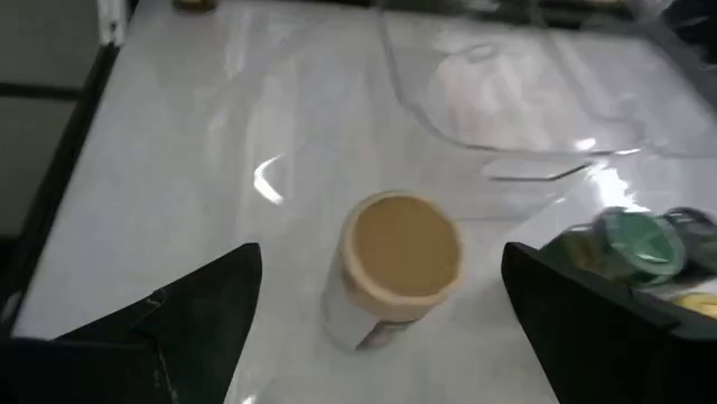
Increasing the gripper's distance from the green-lidded jar seen at column 625, row 247 requires a lateral move to the left.
Left/right direction to push the tan-lidded jar seen at column 397, row 258 to the green-lidded jar seen at column 625, row 247: right.
